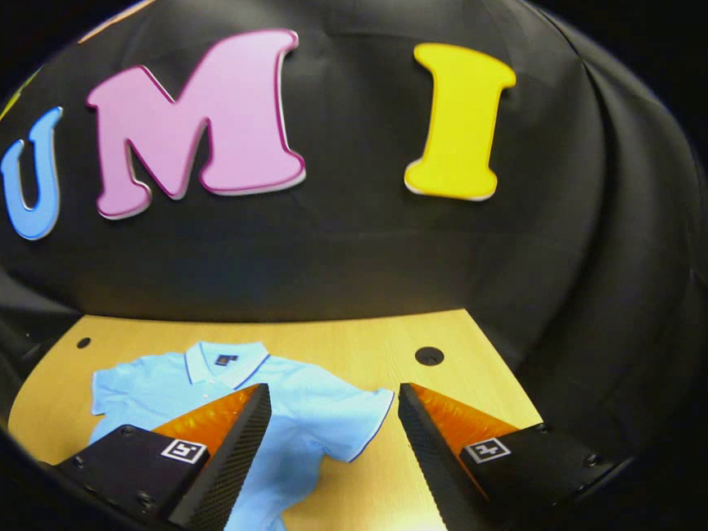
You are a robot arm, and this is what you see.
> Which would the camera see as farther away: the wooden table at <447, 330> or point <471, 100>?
the wooden table at <447, 330>
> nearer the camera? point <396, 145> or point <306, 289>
point <396, 145>
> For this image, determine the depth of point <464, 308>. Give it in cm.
55.7 cm
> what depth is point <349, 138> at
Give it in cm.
32.6 cm
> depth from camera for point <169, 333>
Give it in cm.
45.0 cm
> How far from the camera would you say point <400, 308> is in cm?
52.8 cm
